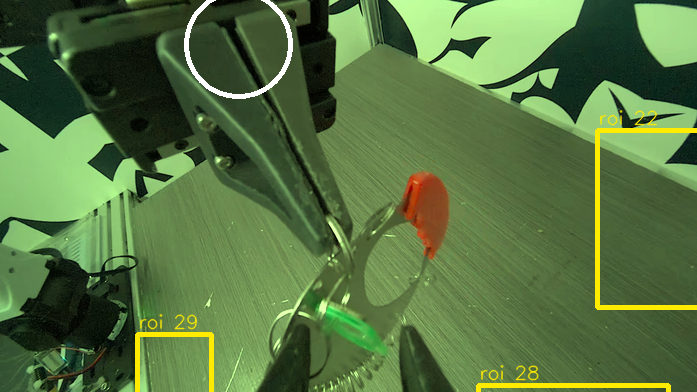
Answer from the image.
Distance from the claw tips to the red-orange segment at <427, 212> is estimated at 6.3 cm.
